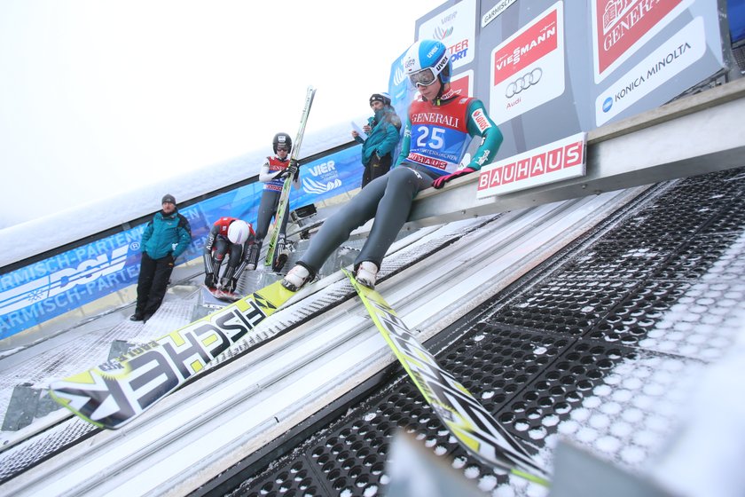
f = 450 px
Q: Give the true size of the advertising banner at 535,167 along its longest axis.
1: 110 centimetres
2: 57 centimetres
A: 2: 57 centimetres
Q: Calculate the distance from the yellow and black ski at 163,363 to the advertising banner at 535,167.
1: 370 centimetres
2: 202 centimetres
A: 2: 202 centimetres
